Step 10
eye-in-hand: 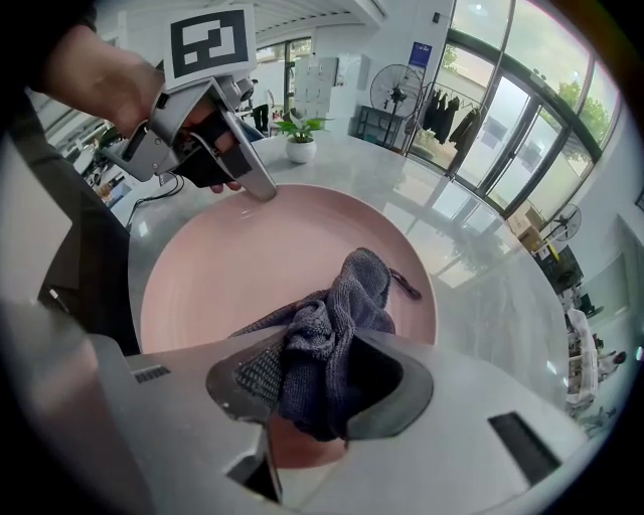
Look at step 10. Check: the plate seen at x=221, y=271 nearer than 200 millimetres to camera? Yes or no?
yes
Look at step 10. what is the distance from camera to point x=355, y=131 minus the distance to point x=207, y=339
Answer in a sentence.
Taking point x=207, y=339 as the reference, point x=355, y=131 is farther away by 2247 millimetres.
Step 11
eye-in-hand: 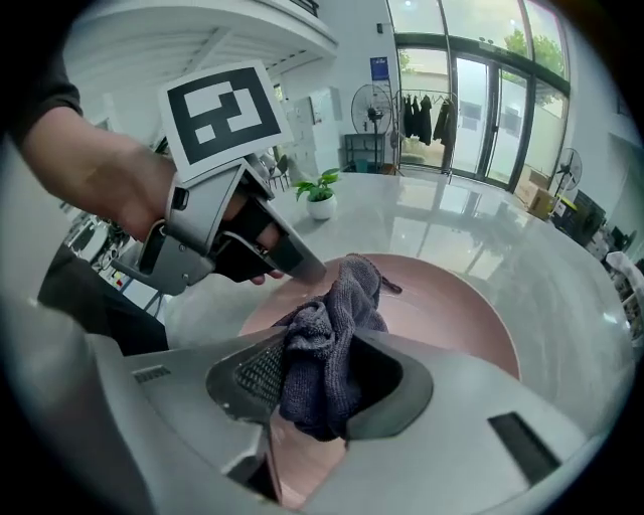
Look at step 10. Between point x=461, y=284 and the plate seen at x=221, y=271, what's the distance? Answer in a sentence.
The Euclidean distance from point x=461, y=284 to the plate seen at x=221, y=271 measures 296 millimetres.
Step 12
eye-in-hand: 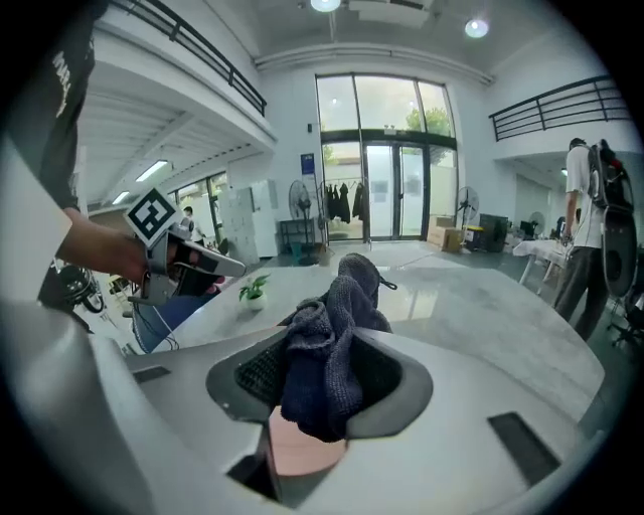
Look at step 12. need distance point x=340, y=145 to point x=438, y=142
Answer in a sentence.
The straight-line distance between point x=340, y=145 and point x=438, y=142 is 2378 millimetres.
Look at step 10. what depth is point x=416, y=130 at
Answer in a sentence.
The scene depth at point x=416, y=130 is 1807 millimetres.
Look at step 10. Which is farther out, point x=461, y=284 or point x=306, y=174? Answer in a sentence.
Out of point x=461, y=284 and point x=306, y=174, the one further from the camera is point x=306, y=174.
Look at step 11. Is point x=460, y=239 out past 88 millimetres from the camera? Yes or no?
yes
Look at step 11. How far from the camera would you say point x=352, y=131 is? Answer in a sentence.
Seen from the camera, point x=352, y=131 lies at a depth of 2419 millimetres.
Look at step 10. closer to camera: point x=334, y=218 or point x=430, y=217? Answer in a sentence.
Of point x=430, y=217 and point x=334, y=218, the one nearer the lens is point x=334, y=218.
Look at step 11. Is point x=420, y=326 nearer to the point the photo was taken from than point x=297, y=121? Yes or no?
yes
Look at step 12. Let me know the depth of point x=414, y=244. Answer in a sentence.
Judging by eye, point x=414, y=244 is 3185 millimetres from the camera.
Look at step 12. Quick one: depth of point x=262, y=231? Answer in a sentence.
Measured from the camera, point x=262, y=231 is 3110 millimetres away.
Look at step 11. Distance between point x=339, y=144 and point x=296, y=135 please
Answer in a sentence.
A straight line from point x=339, y=144 to point x=296, y=135 would be 956 millimetres long.
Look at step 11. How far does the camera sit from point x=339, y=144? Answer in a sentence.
The depth of point x=339, y=144 is 2422 millimetres.
